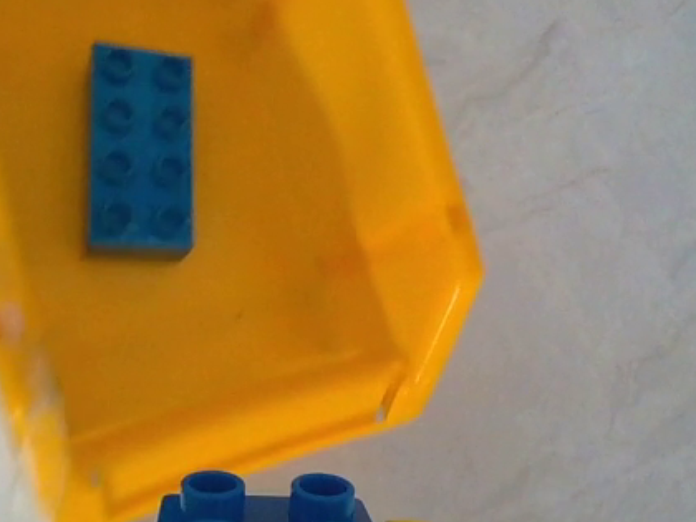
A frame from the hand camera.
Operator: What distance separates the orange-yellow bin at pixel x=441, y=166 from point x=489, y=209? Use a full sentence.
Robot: The orange-yellow bin at pixel x=441, y=166 and point x=489, y=209 sit about 111 mm from each other.
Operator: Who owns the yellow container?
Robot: Can't tell from the photo
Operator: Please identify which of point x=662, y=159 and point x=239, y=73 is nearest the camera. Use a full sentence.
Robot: When point x=662, y=159 and point x=239, y=73 are compared by distance to the camera, the closer is point x=239, y=73.
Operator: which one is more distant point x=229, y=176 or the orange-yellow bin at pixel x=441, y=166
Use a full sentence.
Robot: Out of point x=229, y=176 and the orange-yellow bin at pixel x=441, y=166, the one further from the camera is point x=229, y=176.
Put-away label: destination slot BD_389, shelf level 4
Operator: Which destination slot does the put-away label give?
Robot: The label gives destination slot BD_389.
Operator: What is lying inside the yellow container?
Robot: A blue studded brick
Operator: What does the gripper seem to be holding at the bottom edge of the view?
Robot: Apparently a blue piece with round studs
